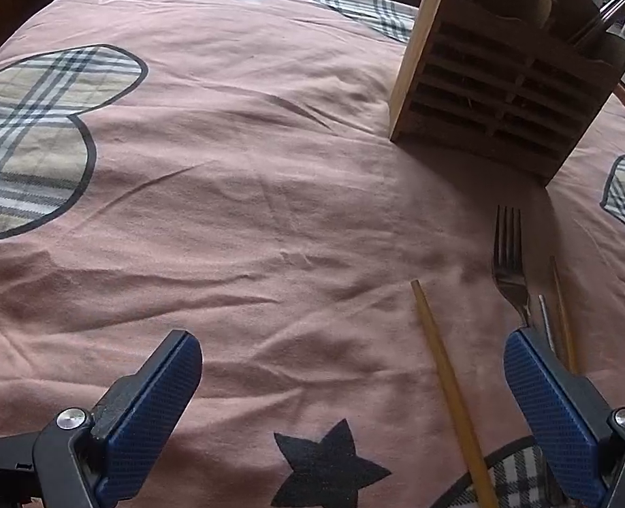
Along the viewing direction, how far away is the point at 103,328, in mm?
approximately 157 mm
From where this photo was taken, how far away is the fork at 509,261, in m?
approximately 0.231 m
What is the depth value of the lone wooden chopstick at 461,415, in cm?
approximately 16.5 cm
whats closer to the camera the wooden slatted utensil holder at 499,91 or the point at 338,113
the wooden slatted utensil holder at 499,91
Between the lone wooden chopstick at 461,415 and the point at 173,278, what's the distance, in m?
approximately 0.138 m
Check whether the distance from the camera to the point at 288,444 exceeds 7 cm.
yes
